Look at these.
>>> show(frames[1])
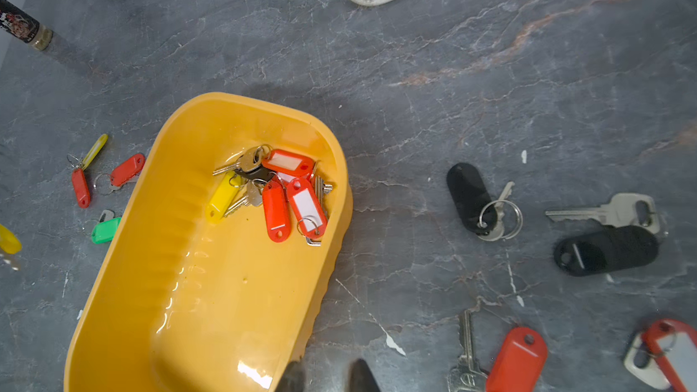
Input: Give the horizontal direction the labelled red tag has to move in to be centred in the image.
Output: Right.
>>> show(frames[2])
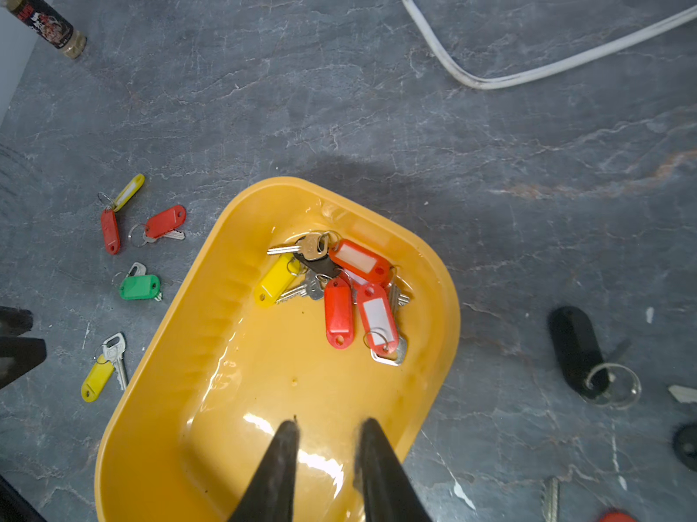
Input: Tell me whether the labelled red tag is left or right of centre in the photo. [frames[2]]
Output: Left.
